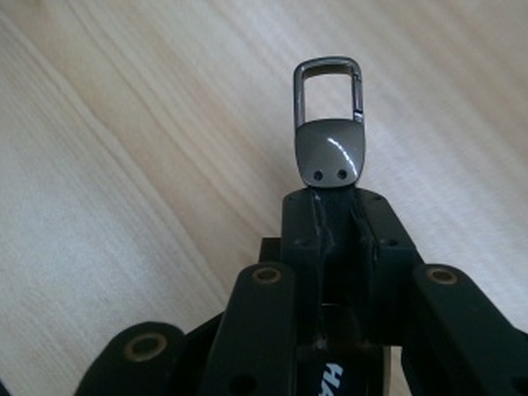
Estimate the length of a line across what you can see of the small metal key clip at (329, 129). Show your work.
True size ≈ 3.3 cm
Edge pixels: (326, 58), (332, 187)
Apparent size = sqrt((332 - 326)^2 + (187 - 58)^2) = 129 px
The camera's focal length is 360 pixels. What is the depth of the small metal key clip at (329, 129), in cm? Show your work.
Depth = focal length * true size / apparent size = 360 * 3.3 / 129 = 9.2 cm
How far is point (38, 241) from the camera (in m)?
0.140
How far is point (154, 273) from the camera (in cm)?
13.9
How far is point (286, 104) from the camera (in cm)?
14.7
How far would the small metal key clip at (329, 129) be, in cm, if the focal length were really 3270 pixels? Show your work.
Depth = focal length * true size / apparent size = 3270 * 3.3 / 129 = 83.7 cm
